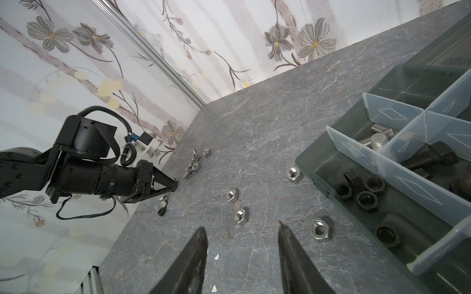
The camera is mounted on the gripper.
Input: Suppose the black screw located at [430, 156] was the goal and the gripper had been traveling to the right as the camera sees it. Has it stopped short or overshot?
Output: stopped short
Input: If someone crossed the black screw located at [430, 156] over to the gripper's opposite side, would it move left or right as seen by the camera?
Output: left
